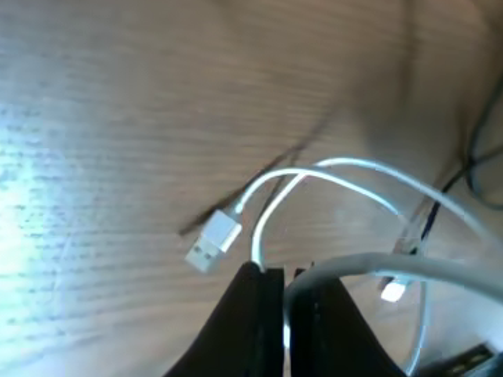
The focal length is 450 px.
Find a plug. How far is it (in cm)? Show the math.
Position in the image: (221, 230)
Edge pixels: (195, 267), (230, 216)
Size in the image = √((230 - 195)² + (267 - 216)²) = 62 px
Physical size ≈ 3.0 cm
Depth = focal length · physical size / size in the image = 450 · 3.0 / 62 = 21.8 cm
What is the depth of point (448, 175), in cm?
31.8
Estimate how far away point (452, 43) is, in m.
0.244
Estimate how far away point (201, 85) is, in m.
0.167
